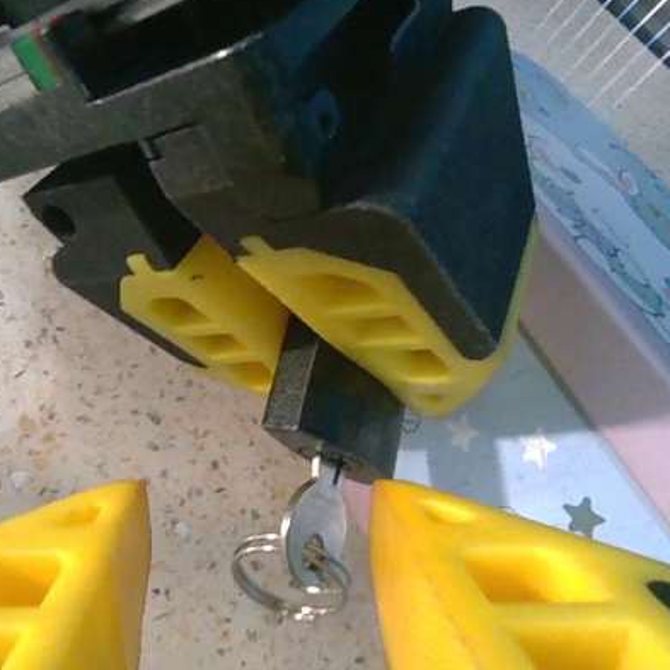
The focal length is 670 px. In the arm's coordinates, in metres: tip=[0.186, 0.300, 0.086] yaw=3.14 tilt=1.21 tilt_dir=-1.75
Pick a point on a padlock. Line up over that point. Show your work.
Padlock: at (338, 406)
Going straight down, the gripper lands at: (116, 632)
Offset right in the image ≈ 0.012 m
Offset up in the image ≈ 0.018 m
Image right, in the arm's axes = (cos(yaw), sin(yaw)) = (cos(3.14), sin(3.14)) = (-1.000, 0.002)
Image up, in the arm's axes = (-sin(yaw), cos(yaw)) = (-0.002, -1.000)
Move = offset right · image right + offset up · image up = 0.012 · (-1.000, 0.002) + 0.018 · (-0.002, -1.000) = (-0.012, -0.018) m
New position = tip + move = (0.186, 0.300) + (-0.012, -0.018) = (0.174, 0.282) m
Length of the move = √((-0.012)² + (-0.018)²) = 0.022 m
Lined up before moving (within 0.02 m)? 0.022 ≥ 0.02, so no
